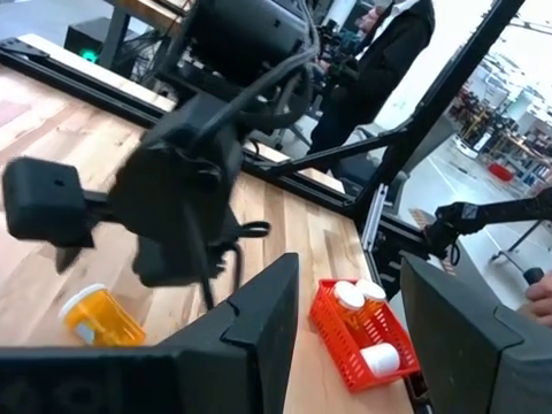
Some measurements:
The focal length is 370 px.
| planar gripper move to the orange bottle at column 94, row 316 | Left: 215 mm / down: 149 mm |
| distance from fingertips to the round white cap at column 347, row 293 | 407 mm |
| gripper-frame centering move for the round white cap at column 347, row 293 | Right: 25 mm / down: 223 mm |
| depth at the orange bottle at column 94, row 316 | 334 mm |
